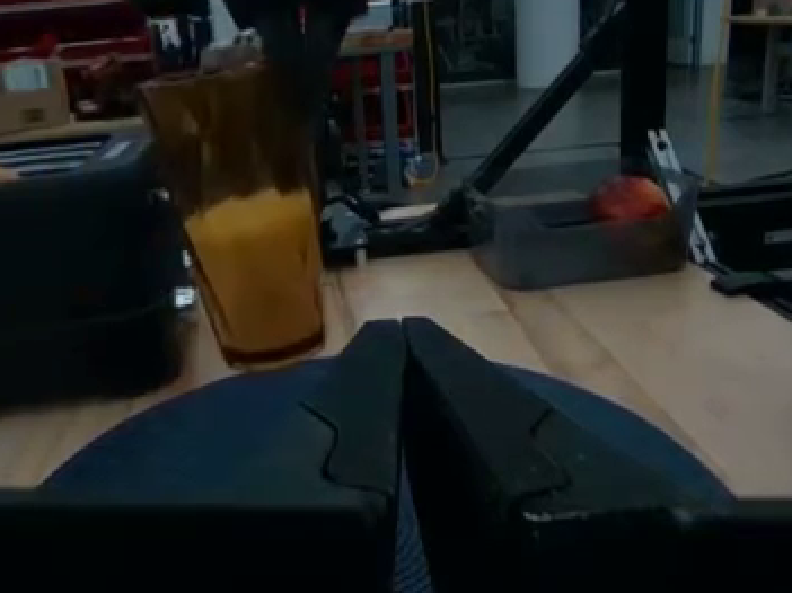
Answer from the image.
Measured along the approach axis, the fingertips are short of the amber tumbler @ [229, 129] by 259 millimeters.
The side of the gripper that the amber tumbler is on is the left.
